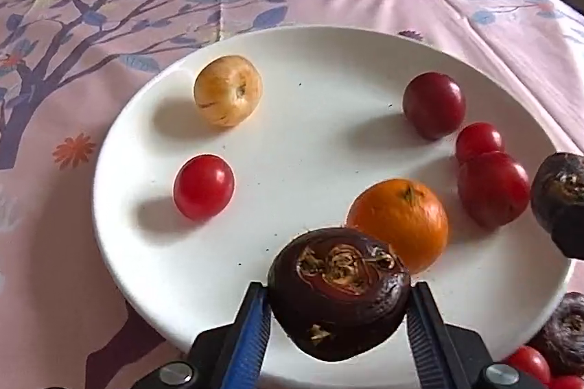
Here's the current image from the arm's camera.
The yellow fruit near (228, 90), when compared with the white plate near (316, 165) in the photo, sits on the left.
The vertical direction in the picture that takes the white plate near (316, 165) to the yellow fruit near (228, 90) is up.
